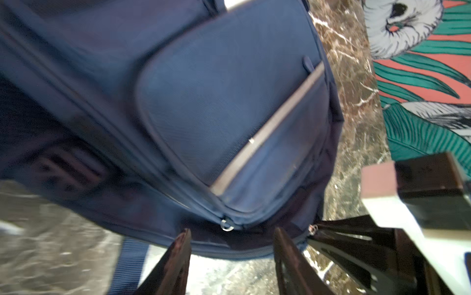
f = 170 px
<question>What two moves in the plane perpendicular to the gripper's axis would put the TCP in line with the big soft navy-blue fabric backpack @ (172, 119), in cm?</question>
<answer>Left by 4.3 cm and up by 4.8 cm.</answer>
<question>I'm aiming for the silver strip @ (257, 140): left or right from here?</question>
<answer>Right.</answer>
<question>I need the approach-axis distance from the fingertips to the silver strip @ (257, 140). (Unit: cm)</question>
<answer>8.1 cm.</answer>
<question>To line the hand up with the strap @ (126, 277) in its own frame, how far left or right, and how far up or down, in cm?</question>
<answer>Left by 9.4 cm and down by 8.0 cm.</answer>
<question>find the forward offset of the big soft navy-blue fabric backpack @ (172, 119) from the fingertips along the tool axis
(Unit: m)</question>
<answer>0.053 m.</answer>
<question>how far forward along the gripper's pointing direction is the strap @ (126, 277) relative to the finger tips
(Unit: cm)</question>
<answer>1.9 cm.</answer>
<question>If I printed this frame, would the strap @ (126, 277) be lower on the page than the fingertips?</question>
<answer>Yes.</answer>
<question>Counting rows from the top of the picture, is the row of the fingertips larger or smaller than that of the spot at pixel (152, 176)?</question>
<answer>Larger.</answer>
